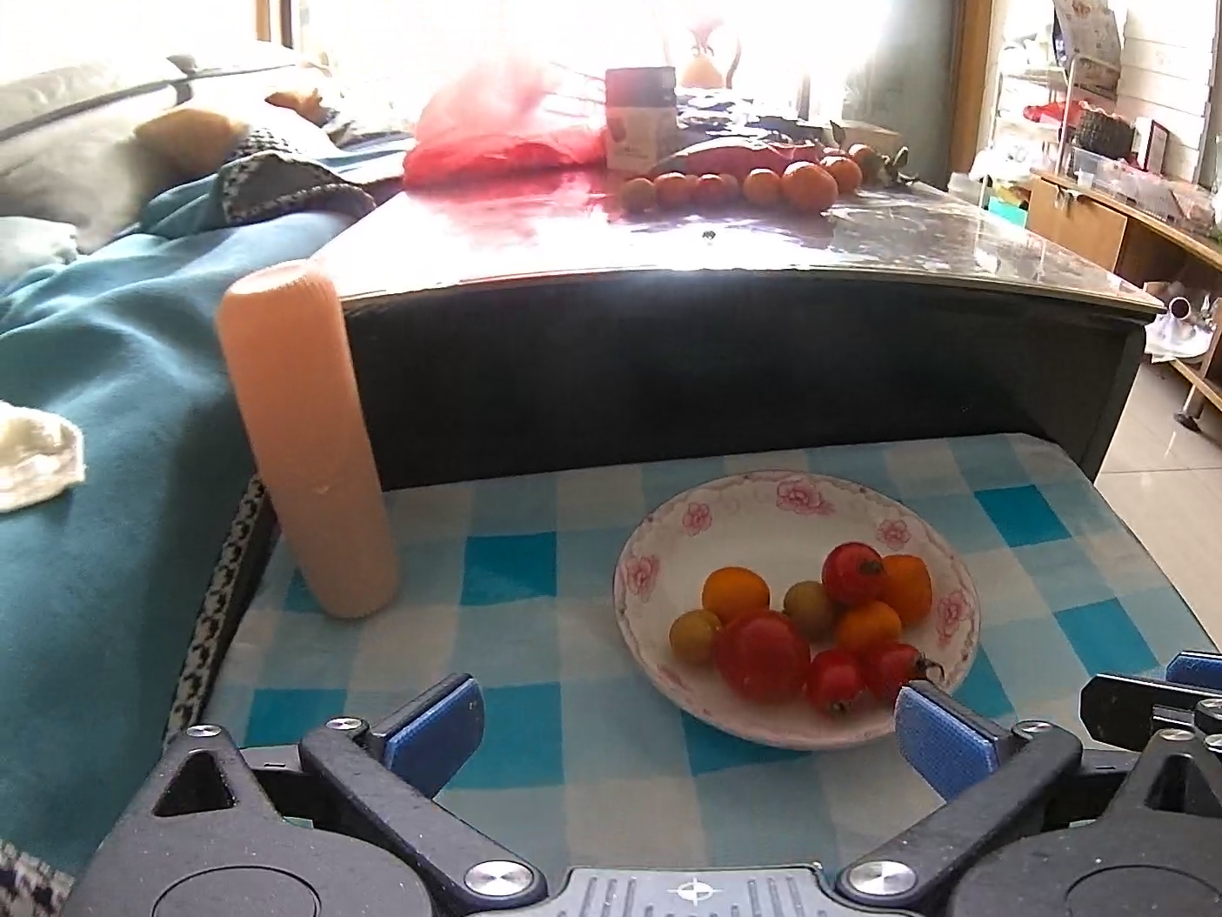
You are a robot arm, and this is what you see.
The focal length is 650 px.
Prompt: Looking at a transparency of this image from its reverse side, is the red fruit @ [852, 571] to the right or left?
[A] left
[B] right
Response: A

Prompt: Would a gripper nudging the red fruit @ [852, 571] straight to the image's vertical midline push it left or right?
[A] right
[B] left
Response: B

